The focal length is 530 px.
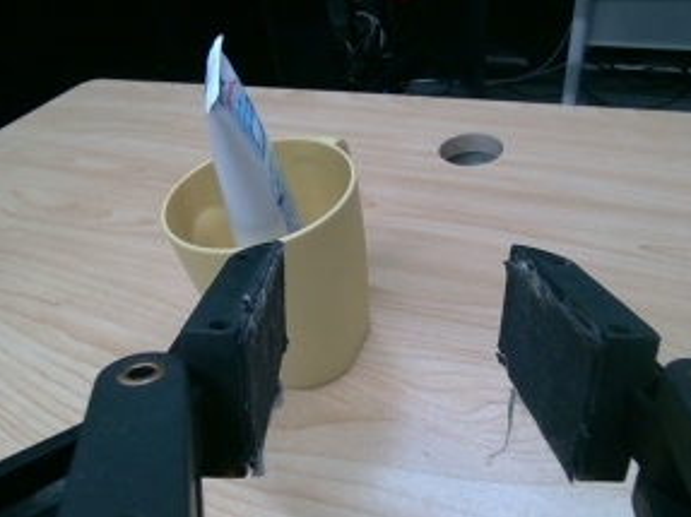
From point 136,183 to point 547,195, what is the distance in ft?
1.124

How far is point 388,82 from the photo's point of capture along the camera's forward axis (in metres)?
1.893

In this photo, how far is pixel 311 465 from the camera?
23.6cm

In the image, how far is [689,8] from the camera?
4.241ft

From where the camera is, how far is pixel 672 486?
0.212ft

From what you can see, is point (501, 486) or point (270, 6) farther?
point (270, 6)

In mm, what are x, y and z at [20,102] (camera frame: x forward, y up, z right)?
(1141, 339, -703)

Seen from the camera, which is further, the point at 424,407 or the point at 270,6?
the point at 270,6

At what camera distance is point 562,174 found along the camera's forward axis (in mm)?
369

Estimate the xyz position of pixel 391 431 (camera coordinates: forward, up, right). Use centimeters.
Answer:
(24.1, -8.0, 2.1)

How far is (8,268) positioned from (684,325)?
45.1cm

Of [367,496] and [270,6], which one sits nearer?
[367,496]

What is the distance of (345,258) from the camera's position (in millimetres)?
224

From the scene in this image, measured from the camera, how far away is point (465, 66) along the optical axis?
158.1 centimetres

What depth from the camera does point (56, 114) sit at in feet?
2.066

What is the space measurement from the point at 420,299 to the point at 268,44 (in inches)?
64.03

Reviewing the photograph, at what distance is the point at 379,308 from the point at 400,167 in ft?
0.501
